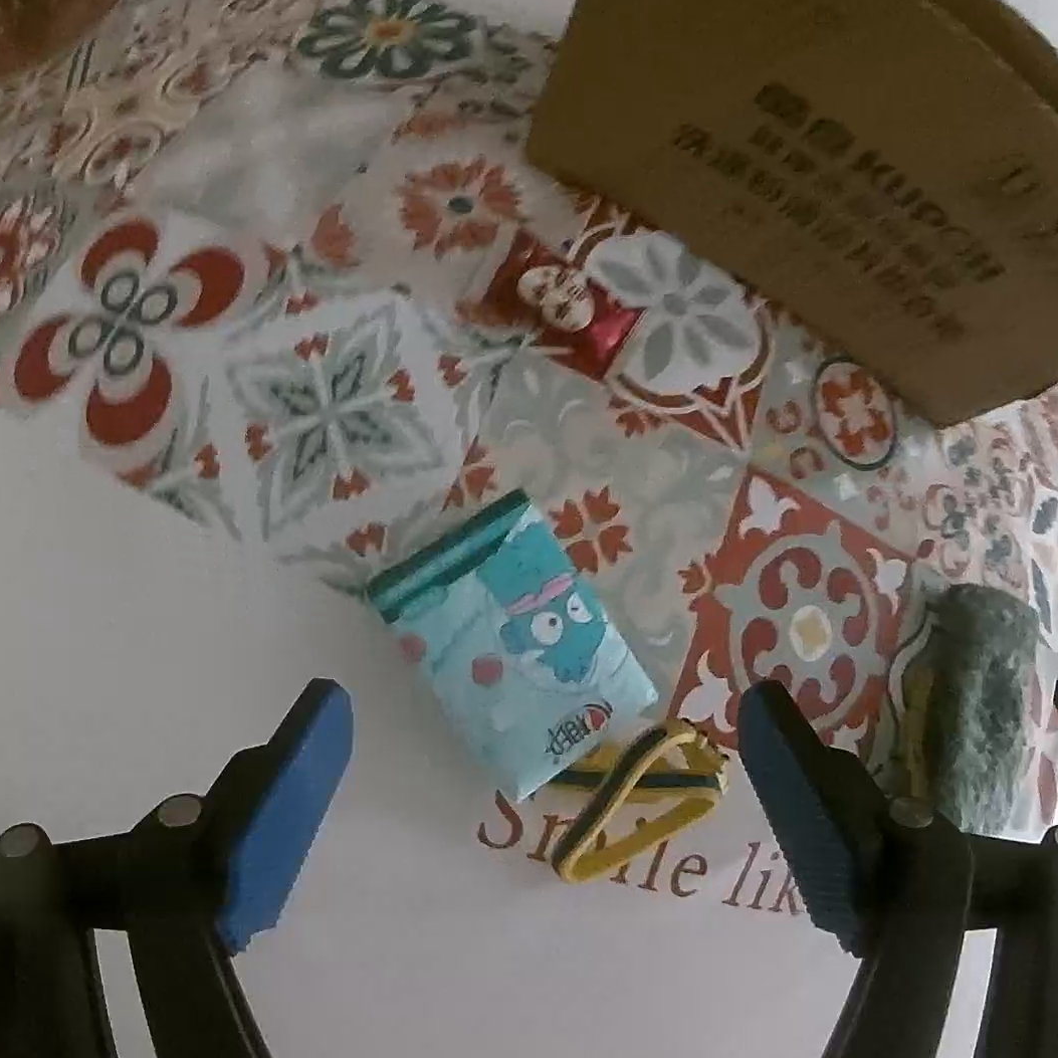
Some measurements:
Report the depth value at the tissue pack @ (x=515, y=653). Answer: Approximately 0.159 m.
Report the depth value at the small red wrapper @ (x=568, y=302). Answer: Approximately 0.196 m.
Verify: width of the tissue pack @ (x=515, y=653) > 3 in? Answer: no
